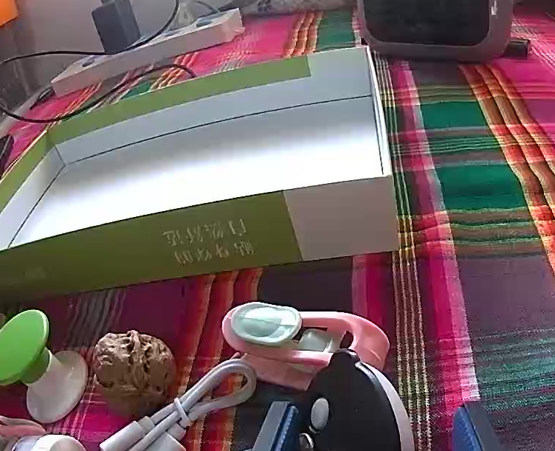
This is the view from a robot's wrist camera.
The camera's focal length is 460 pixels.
**Question:** Who's farther from the camera here, the surface at x=146, y=261 or the surface at x=8, y=344?
**Answer:** surface at x=146, y=261

**Question:** Who's farther from the camera here, the surface at x=515, y=31 or the surface at x=229, y=16?
**Answer:** surface at x=229, y=16

**Question:** Who's farther from the camera here, the surface at x=484, y=136 or the surface at x=50, y=343?
**Answer:** surface at x=484, y=136

**Question:** How far is the surface at x=274, y=124 from me, looking through this camera? Use centimeters.
**Answer:** 27.6

